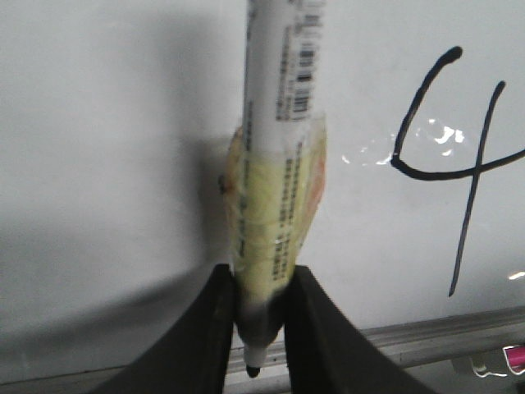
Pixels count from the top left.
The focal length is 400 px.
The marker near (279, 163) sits 4.6 cm from the gripper's fingertips.
